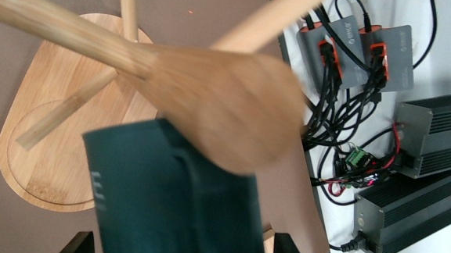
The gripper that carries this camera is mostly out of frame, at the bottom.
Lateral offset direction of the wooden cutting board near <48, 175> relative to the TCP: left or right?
left
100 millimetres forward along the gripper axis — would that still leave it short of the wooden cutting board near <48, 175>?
yes
